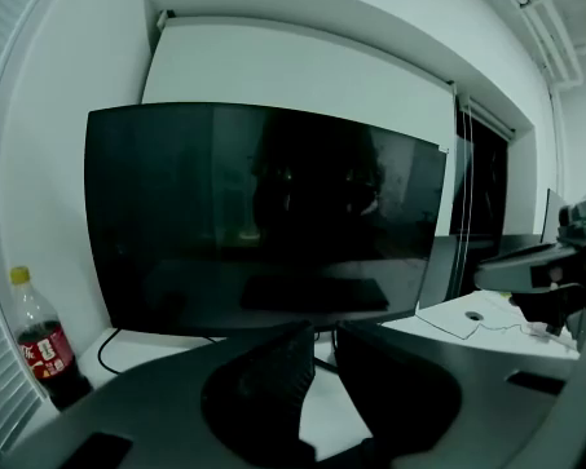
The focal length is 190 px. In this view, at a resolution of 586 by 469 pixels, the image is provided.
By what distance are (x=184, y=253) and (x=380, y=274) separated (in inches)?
12.97

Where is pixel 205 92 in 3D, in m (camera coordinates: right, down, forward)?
(-0.296, -0.444, 0.522)

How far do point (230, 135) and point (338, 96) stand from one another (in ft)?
1.758

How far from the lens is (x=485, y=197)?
982mm

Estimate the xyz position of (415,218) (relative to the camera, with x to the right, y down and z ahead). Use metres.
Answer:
(0.222, -0.026, 0.311)

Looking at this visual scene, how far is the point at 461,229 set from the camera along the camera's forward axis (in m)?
0.912

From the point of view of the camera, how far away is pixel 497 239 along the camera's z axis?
1009mm

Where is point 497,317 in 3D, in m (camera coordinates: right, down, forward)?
(0.652, 0.293, 0.413)

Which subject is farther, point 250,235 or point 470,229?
point 470,229

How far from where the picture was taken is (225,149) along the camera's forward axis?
0.251 metres

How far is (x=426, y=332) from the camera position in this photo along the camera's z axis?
436 millimetres

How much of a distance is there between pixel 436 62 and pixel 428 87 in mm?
128

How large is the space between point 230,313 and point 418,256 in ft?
1.178

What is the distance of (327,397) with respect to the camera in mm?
300

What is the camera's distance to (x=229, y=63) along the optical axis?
1.674 feet

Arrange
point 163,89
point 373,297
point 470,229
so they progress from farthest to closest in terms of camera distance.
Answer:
point 470,229 → point 163,89 → point 373,297

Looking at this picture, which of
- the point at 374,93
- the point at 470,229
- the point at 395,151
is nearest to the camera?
the point at 395,151

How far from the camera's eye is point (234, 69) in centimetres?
51.7

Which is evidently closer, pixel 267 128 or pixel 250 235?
pixel 267 128

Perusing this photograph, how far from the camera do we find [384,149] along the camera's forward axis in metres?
0.272

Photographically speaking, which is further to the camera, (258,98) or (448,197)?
(448,197)

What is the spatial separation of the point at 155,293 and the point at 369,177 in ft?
1.294

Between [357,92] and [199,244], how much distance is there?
0.712 m
